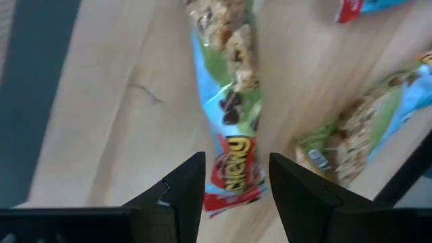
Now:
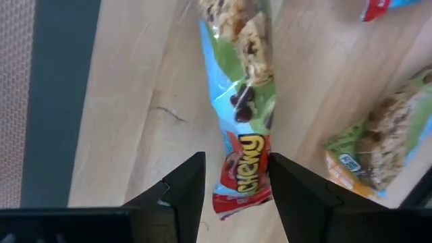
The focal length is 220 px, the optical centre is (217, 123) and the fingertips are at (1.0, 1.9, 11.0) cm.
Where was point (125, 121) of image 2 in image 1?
[102, 97]
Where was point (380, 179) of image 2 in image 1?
[344, 175]
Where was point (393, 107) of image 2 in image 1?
[361, 107]
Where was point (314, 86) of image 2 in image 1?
[290, 82]
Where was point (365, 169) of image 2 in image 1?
[331, 164]
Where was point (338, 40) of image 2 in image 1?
[316, 39]
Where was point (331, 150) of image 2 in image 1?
[302, 145]
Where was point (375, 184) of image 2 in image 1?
[339, 180]
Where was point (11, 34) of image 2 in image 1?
out of view
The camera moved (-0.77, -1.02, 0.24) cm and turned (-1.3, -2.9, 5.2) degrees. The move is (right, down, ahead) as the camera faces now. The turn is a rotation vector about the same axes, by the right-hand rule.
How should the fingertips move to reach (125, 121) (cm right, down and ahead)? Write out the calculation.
Match in image 1: (102, 97)
Lens distortion: small
With the camera's turn undone = (102, 97) rotated by (1.3, 2.9, -5.2) degrees = (114, 102)
Parallax in y = 102 − 121 = -19 px
Pixels from centre = 102 − 123 = -21 px
Depth = (focal length × move down − pixels from centre × move ahead) / parallax = (220 × (-1.02) − (-21) × 0.24) / (-19) = (-224.4 − (-5.04)) / (-19) = -219.36 / (-19) = 11.5 cm
Right of the camera = (x − centre x) × depth / focal length = (125 − 217) × 11.5 / 220 = -4.8 cm
Down from the camera = (y − centre y) × depth / focal length = (121 − 123) × 11.5 / 220 = -0.1 cm
From the fingertips = (right, down, depth) − fingertips = (-4.8, -0.1, 11.5) − (1.0, 1.9, 11.0) = (-5.8, -2.0, 0.5) cm
Would the fingertips close on that exact spot? no
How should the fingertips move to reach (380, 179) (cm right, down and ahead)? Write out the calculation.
Match in image 1: (344, 175)
Lens distortion: small
With the camera's turn undone = (344, 175) rotated by (1.3, 2.9, -5.2) degrees = (363, 159)
Parallax in y = 159 − 179 = -20 px
Pixels from centre = 159 − 123 = 36 px
Depth = (focal length × move down − pixels from centre × move ahead) / parallax = (220 × (-1.02) − 36 × 0.24) / (-20) = (-224.4 − 8.64) / (-20) = -233.04 / (-20) = 11.7 cm
Right of the camera = (x − centre x) × depth / focal length = (380 − 217) × 11.7 / 220 = 8.7 cm
Down from the camera = (y − centre y) × depth / focal length = (179 − 123) × 11.7 / 220 = 3.0 cm
From the fingertips = (right, down, depth) − fingertips = (8.7, 3.0, 11.7) − (1.0, 1.9, 11.0) = (7.7, 1.1, 0.7) cm
Would the fingertips close on that exact spot? no
